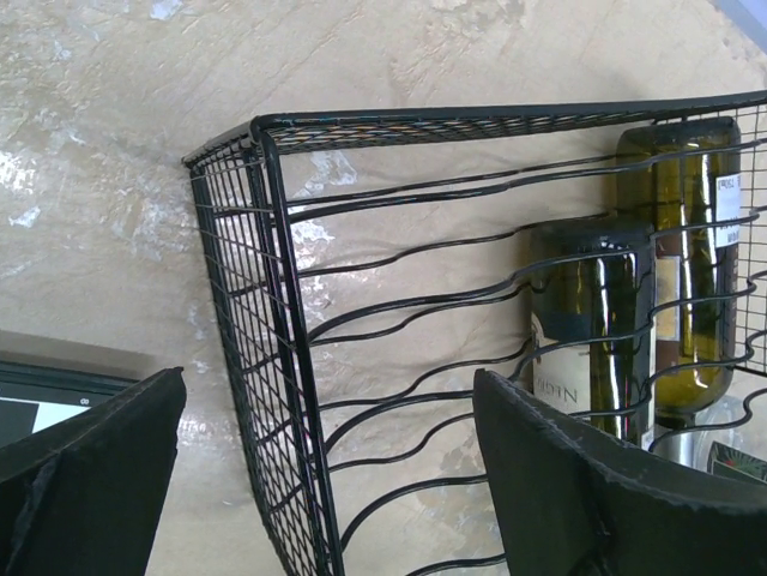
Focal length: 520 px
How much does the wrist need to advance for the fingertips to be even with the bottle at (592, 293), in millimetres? around 119mm
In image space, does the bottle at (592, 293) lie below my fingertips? no
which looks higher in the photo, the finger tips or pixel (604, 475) the finger tips
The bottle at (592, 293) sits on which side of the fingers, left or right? right
